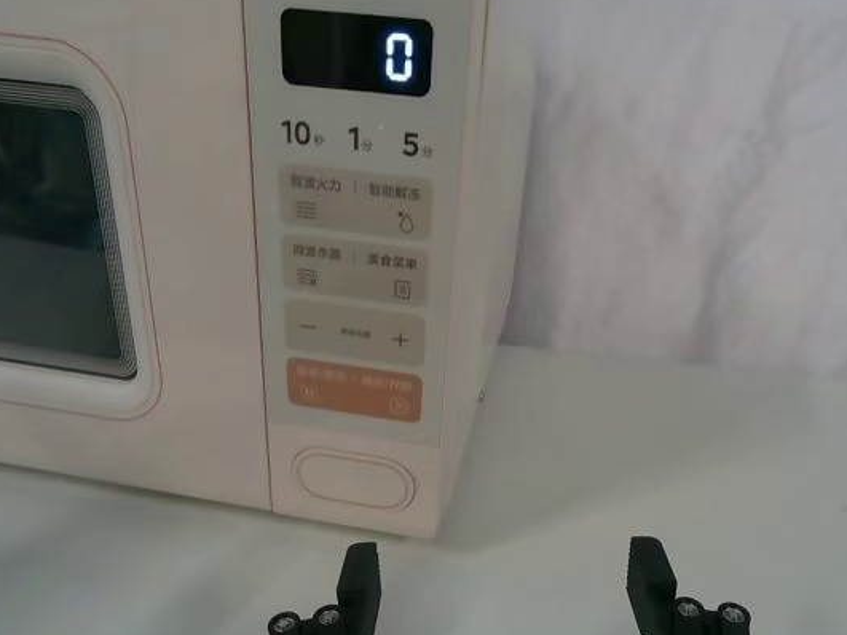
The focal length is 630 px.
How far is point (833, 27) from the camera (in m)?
0.476
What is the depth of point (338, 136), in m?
0.221
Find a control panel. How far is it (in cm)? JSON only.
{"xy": [356, 251], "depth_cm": 23.7}
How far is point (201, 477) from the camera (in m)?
0.297
